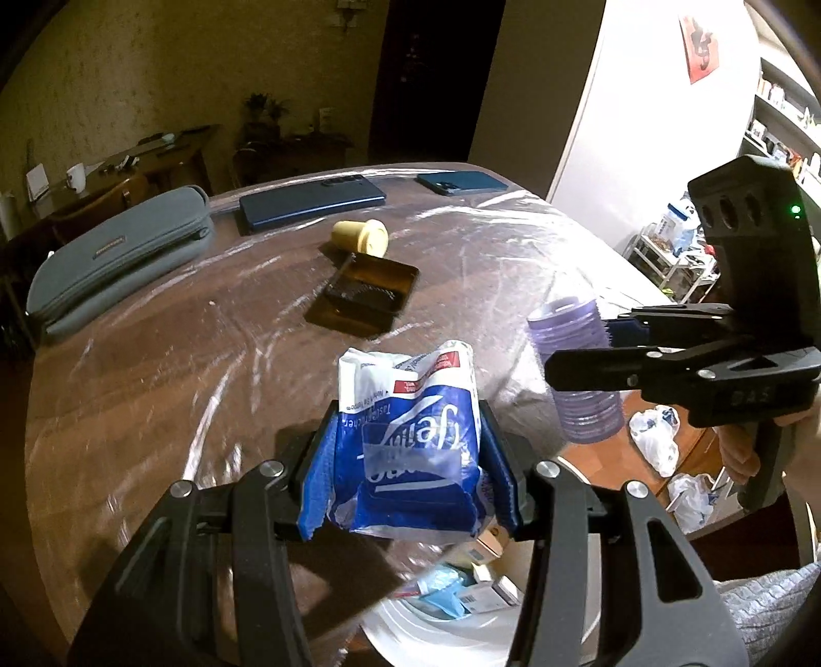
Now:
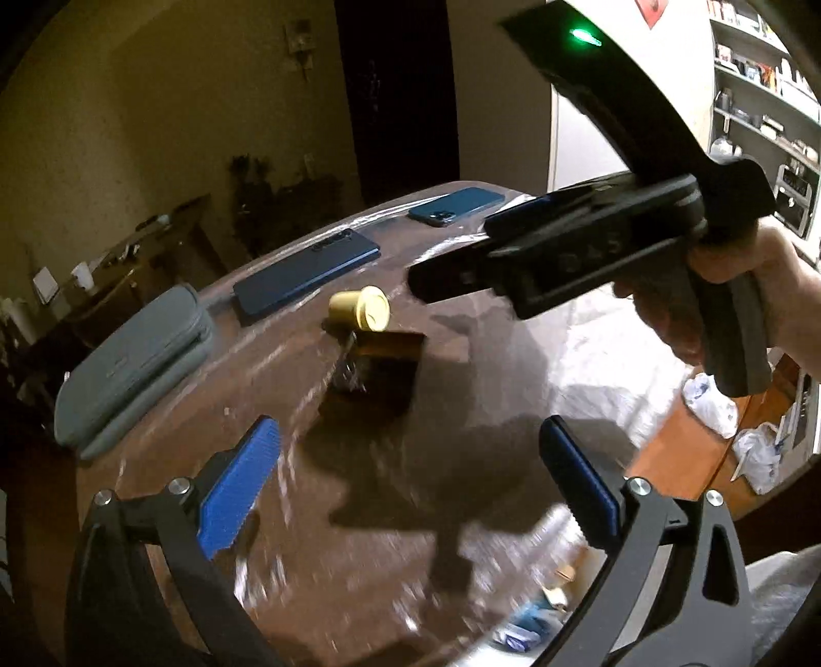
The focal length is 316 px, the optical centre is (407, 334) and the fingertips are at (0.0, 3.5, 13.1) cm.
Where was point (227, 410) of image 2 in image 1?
[211, 303]
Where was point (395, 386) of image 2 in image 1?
[383, 308]
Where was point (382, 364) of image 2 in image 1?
[373, 289]
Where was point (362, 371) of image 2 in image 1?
[353, 290]
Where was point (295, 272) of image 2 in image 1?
[303, 198]
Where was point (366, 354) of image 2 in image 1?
[358, 279]
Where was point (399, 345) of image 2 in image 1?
[392, 277]
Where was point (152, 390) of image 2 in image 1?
[137, 276]
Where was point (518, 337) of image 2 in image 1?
[497, 296]
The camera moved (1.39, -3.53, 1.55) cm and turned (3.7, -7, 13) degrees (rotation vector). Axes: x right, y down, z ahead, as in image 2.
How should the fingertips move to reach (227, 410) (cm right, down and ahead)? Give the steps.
Match in image 1: (211, 303)
Lens distortion: too large to triangulate
Depth ≈ 20.0 cm
Right of the camera ≈ -13.3 cm
Down from the camera ≈ 5.5 cm
Offset = (right, down, depth) − fingertips = (-13.3, 5.5, 20.0) − (0.0, 3.5, 13.1) = (-13.3, 2.0, 6.9) cm
If I closed now, would that point be between the fingertips? no
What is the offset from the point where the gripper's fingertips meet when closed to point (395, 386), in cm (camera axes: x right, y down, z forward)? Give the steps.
Match in image 1: (383, 308)
Lens distortion: small
Corrected for the turn = (383, 308) rotated by (-3.7, 7, -13) degrees = (418, 330)
Disparity in y = 330 − 386 = -56 px
Pixels from centre = 330 − 334 = -4 px
Depth = (focal length × move down − pixels from centre × move ahead) / disparity = (316 × (-3.53) − (-4) × 1.55) / (-56) = (-1115.48 − (-6.2)) / (-56) = -1109.28 / (-56) = 19.8 cm
Right of the camera = (x − centre x) × depth / focal length = (395 − 407) × 19.8 / 316 = -0.8 cm
Down from the camera = (y − centre y) × depth / focal length = (386 − 334) × 19.8 / 316 = 3.3 cm
Offset = (right, down, depth) − fingertips = (-0.8, 3.3, 19.8) − (0.0, 3.5, 13.1) = (-0.8, -0.2, 6.7) cm
If I closed now, would that point be between the fingertips? no
